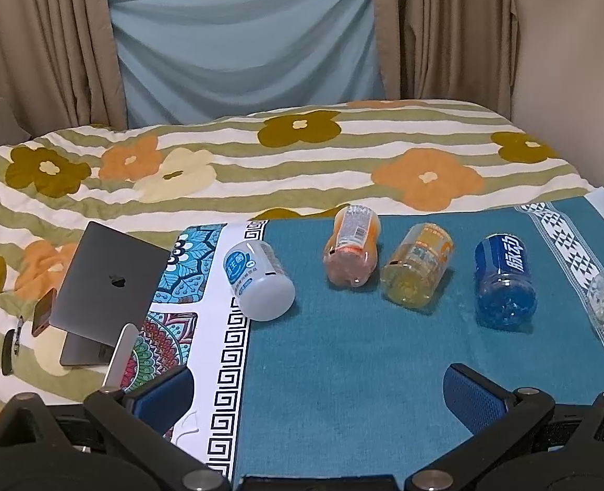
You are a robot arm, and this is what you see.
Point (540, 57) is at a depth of 111.8 cm.
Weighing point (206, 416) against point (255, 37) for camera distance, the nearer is point (206, 416).
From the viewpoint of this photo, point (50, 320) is 54.3 cm away.
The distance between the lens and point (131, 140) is 131.1 cm.
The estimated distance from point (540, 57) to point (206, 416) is 151.6 cm.
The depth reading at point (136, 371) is 36.4 cm.
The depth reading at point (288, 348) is 38.3 cm.
